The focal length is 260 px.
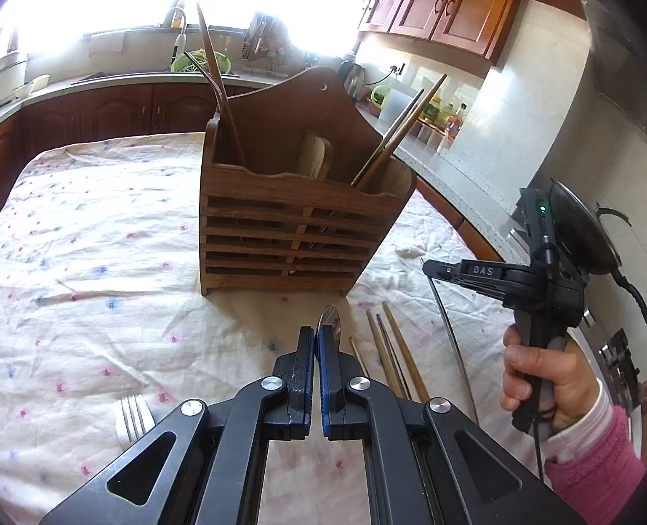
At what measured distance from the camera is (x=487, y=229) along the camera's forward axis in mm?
475

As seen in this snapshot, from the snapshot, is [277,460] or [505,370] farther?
[505,370]

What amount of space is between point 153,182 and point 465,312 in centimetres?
45.1

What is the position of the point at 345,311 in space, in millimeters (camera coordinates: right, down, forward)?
(21, 46, 244)

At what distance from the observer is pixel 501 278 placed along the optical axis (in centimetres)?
17.1

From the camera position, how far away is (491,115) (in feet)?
2.177

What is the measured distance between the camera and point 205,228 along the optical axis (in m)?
0.157

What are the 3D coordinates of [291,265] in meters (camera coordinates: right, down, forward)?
(-0.025, 0.002, 0.207)

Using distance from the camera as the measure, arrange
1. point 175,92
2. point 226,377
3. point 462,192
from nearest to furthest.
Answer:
point 226,377, point 462,192, point 175,92

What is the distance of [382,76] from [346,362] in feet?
5.939

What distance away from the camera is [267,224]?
17.5cm

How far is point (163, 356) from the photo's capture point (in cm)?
15.0

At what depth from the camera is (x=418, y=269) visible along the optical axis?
339 millimetres

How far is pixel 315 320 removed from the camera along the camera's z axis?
22.5cm

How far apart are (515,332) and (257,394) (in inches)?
8.69

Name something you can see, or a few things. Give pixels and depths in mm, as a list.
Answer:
- spoon (330, 317): 132 mm
- fork (134, 416): 110 mm

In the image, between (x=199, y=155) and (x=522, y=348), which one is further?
(x=199, y=155)

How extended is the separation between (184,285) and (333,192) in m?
0.145
